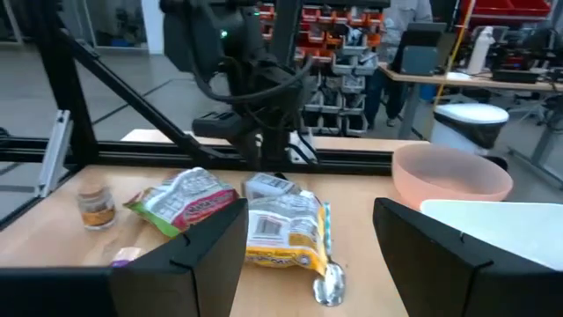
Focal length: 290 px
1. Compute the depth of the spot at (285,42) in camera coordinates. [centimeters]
48.0 cm.
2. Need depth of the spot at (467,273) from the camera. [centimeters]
5.9 cm.
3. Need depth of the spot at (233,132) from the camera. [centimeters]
31.6 cm.
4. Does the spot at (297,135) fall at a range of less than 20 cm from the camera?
No.
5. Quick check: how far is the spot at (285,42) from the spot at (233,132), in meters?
0.242 m.
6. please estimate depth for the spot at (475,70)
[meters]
2.145 m.
